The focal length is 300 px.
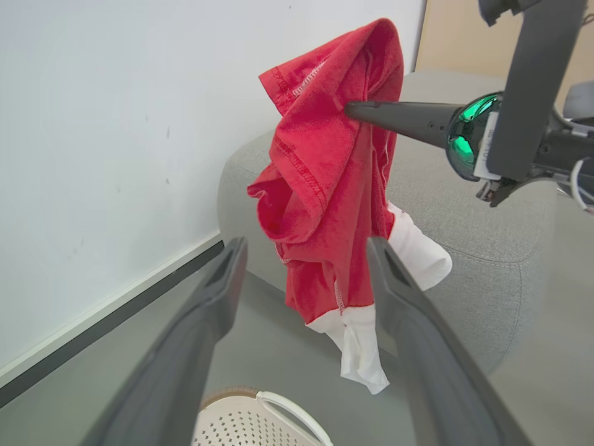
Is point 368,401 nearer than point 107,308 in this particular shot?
Yes

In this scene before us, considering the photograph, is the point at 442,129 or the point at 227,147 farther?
the point at 227,147

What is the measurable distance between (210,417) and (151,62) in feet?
1.798

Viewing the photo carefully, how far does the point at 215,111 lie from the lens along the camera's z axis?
0.641 m

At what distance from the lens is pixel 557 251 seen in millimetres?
810

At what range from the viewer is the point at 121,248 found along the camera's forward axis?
1.915ft

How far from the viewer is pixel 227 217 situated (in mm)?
568

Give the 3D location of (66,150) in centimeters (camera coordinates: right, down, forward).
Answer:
(-34.8, -10.9, 45.1)

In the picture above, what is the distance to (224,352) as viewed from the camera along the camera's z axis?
0.590 m

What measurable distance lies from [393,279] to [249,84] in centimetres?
69.2

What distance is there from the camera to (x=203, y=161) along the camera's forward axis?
0.666 metres

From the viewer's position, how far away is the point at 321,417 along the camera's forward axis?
501mm

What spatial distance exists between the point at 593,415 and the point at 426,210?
49.8cm

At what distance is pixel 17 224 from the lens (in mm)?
433

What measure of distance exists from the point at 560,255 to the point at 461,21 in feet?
2.923

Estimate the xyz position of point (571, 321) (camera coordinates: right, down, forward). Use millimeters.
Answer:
(606, 218, 639)

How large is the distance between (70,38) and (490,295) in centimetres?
64.5

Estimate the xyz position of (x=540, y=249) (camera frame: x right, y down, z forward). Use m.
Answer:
(0.307, 0.034, 0.369)

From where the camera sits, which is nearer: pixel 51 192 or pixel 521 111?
pixel 521 111

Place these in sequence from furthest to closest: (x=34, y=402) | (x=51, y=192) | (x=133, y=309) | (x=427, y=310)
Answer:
(x=133, y=309) > (x=34, y=402) > (x=51, y=192) > (x=427, y=310)

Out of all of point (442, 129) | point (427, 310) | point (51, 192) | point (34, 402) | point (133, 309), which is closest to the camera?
point (427, 310)

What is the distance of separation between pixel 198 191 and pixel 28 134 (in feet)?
1.051

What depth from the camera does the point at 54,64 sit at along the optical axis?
0.400m
